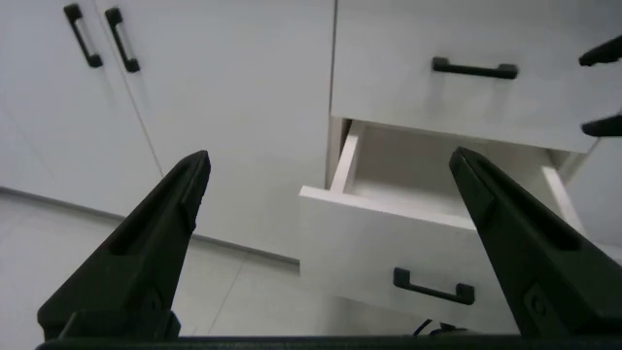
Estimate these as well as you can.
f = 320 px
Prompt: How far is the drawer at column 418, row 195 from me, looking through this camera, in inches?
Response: 23.9 in

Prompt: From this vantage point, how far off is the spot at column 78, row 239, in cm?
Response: 92.7 cm

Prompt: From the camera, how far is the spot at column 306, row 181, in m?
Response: 0.601 m

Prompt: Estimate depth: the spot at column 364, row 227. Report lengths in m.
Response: 0.374 m

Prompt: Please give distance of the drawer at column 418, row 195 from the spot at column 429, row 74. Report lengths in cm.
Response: 25.6 cm

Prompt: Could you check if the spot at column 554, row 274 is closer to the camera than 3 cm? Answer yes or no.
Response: No

